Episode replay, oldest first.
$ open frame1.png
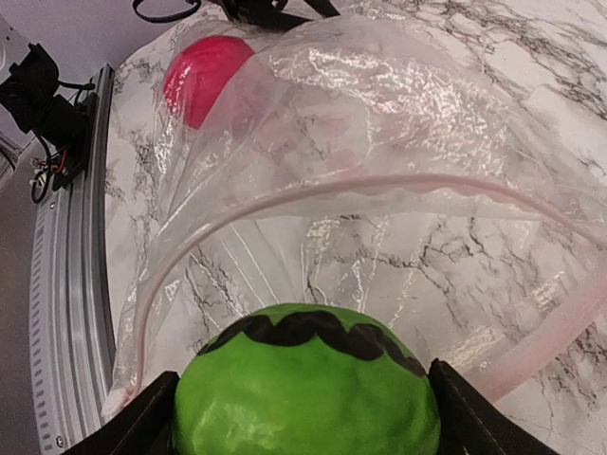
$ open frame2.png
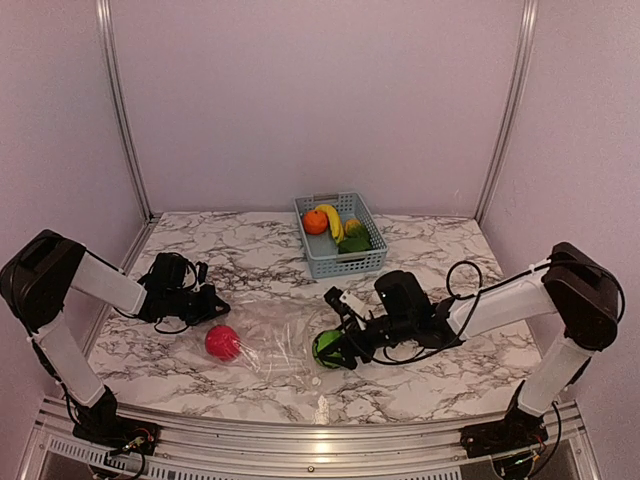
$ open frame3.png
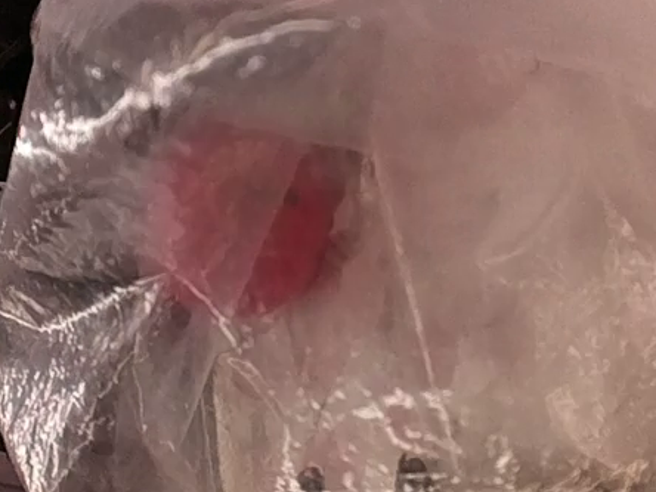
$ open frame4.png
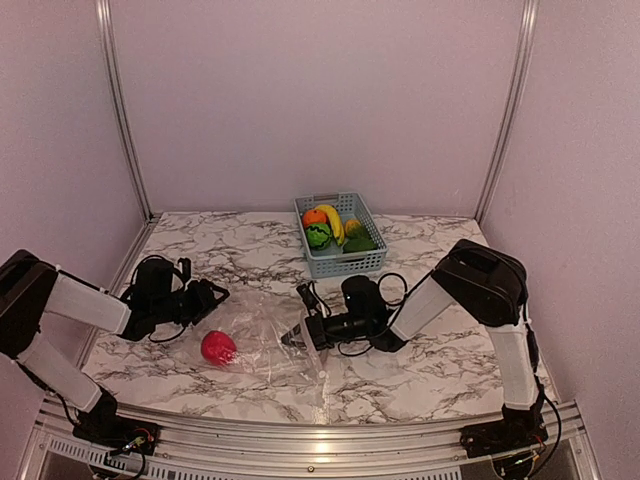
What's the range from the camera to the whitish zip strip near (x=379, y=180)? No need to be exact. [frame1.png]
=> Somewhere near 18 centimeters.
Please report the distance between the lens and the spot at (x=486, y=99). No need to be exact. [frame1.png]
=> The camera is 18 centimeters from the spot at (x=486, y=99).
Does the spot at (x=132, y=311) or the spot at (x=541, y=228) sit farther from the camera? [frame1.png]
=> The spot at (x=132, y=311) lies farther out.
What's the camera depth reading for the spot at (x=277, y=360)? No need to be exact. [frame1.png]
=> Estimated at 7 centimeters.
